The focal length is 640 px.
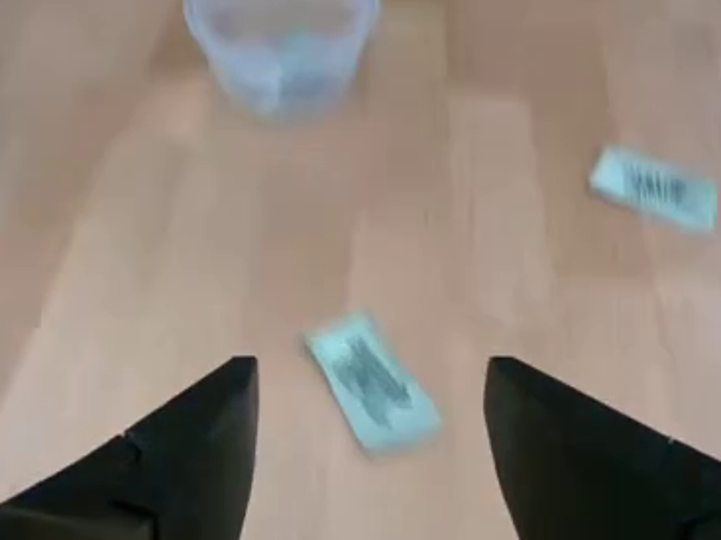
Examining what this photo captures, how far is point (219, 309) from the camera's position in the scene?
28.7cm

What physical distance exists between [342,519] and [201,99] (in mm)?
256

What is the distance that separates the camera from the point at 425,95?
0.384 metres

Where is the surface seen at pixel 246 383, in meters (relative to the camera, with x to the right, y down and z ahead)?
(-0.017, 0.017, 0.093)

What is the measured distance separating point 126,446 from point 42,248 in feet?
0.880

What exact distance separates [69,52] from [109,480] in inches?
16.08

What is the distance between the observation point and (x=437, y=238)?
0.318 metres

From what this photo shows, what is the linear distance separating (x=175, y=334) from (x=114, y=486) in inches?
8.80

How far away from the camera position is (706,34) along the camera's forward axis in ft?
1.411

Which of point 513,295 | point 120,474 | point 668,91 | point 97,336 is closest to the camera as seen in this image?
point 120,474

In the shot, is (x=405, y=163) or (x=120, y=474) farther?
(x=405, y=163)

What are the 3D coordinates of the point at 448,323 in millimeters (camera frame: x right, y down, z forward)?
(39, 24, 289)

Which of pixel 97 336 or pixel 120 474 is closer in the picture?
pixel 120 474

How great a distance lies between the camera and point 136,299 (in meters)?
0.287

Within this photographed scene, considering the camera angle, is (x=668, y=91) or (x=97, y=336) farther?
(x=668, y=91)

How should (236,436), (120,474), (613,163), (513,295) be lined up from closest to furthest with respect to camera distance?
(120,474), (236,436), (513,295), (613,163)

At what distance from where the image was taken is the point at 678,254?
0.320 meters

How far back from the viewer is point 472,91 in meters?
0.387

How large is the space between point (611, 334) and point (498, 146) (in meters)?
0.124

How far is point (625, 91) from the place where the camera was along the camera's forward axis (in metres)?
0.393

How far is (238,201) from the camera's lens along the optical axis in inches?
12.88

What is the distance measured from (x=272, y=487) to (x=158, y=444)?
181mm

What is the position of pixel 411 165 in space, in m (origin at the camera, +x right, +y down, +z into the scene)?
(0.026, -0.056, 0.348)
